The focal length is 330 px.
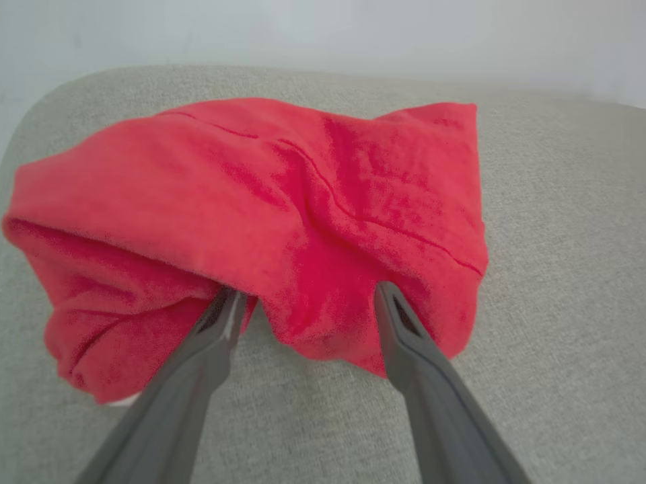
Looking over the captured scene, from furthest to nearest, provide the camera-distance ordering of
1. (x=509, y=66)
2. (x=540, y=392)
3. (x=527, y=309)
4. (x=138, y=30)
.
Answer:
(x=509, y=66), (x=138, y=30), (x=527, y=309), (x=540, y=392)

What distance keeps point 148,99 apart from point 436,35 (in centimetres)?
34.4

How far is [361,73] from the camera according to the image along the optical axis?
1.382ft

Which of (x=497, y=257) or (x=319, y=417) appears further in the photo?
(x=497, y=257)

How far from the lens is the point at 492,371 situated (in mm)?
148

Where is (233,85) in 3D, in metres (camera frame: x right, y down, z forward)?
(-0.063, -0.110, 0.237)

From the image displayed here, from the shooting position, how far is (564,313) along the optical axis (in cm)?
17.5

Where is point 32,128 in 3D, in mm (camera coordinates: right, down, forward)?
(-176, -70, 194)

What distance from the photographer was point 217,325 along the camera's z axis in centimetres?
8.5

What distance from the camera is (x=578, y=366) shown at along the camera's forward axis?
0.16 metres

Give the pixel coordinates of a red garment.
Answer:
(287, 202)

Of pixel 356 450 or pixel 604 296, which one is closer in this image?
pixel 356 450

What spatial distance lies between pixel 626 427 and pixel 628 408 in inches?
0.40

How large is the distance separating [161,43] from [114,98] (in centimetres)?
16.5

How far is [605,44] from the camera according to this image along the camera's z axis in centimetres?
46.9

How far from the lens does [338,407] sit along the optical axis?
0.428ft

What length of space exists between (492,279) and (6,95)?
0.48 m

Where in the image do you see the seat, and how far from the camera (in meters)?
(591, 268), 0.198 meters

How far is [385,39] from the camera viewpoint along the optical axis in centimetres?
39.4
